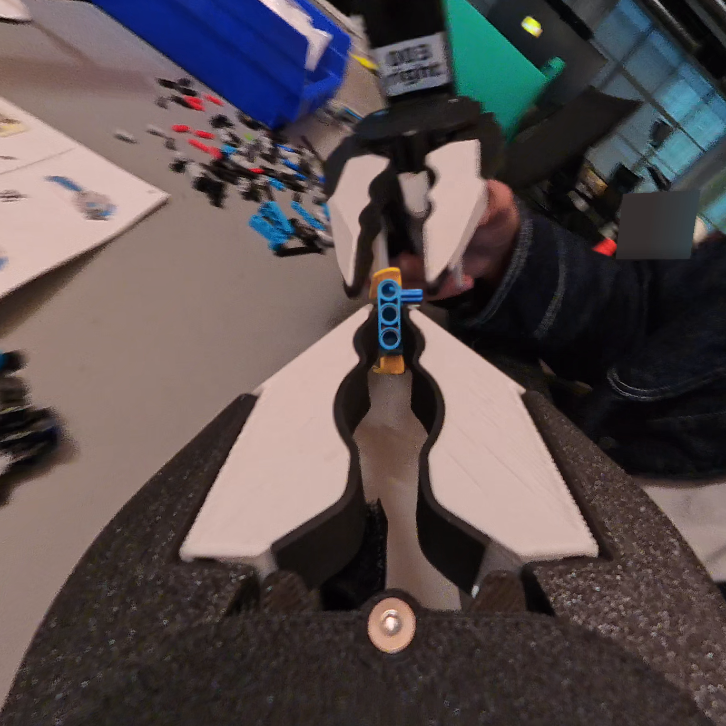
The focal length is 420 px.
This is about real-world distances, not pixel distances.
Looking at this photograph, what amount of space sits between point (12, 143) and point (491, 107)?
131.4 cm

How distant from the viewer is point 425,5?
20.4cm

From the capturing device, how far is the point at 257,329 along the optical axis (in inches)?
10.75

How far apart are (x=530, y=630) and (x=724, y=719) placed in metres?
0.022

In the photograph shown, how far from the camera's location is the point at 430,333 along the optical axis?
0.115 metres

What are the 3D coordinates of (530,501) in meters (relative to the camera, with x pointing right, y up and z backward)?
(0.029, -0.023, -0.069)

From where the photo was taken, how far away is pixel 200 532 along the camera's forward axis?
2.73 inches

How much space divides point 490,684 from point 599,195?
4191 millimetres

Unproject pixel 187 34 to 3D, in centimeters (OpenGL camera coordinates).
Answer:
(-17.0, 32.9, -42.9)

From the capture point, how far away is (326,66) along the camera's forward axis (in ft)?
1.924

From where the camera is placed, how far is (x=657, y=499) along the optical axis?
1.013ft

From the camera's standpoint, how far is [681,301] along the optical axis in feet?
1.113

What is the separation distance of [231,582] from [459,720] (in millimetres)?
34

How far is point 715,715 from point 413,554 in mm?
194

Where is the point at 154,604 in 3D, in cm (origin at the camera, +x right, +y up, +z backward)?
(-2.7, -3.2, -6.1)

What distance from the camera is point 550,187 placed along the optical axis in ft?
14.289

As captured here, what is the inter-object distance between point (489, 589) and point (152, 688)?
4.1 centimetres

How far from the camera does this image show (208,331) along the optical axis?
0.825 feet
